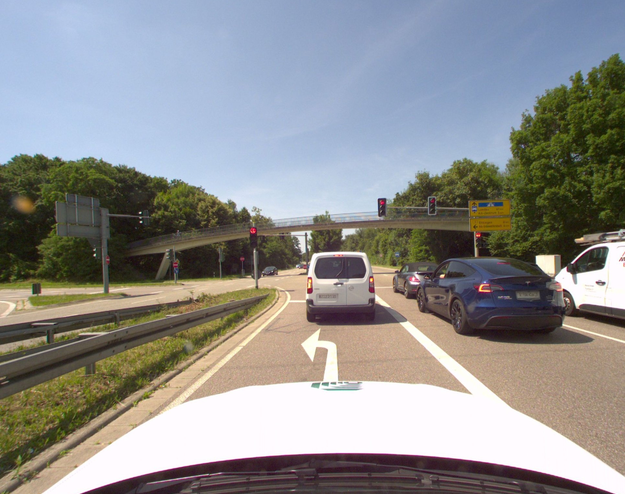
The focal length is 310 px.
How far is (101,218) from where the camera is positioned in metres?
21.8

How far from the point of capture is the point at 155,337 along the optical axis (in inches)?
195

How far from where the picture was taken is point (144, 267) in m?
57.4

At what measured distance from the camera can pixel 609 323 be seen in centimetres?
681

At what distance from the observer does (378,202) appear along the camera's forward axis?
930 inches

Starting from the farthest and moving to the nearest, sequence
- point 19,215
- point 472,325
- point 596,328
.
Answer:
point 19,215
point 596,328
point 472,325

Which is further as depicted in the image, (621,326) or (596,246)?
(596,246)

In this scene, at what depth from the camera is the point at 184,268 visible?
54.0 meters

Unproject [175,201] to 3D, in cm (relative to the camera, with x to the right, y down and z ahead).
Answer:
(-2532, -828, 6096)

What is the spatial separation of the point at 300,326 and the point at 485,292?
4.11 meters

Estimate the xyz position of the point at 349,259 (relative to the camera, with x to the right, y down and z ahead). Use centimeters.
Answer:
(95, 33, 786)

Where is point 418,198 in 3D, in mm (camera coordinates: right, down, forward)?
(13307, -5900, 38613)

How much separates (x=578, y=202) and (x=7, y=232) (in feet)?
230

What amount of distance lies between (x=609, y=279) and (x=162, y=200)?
6000cm

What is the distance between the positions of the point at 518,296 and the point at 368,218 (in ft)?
105

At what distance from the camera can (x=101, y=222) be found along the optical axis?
2170cm

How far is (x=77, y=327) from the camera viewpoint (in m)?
7.12

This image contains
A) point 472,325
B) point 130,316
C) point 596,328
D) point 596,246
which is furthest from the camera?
point 130,316

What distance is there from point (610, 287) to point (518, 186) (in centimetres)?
2035

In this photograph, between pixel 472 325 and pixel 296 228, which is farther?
pixel 296 228

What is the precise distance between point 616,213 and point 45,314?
29.9m

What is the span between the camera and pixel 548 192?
2000 cm

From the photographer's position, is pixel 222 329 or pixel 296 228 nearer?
pixel 222 329
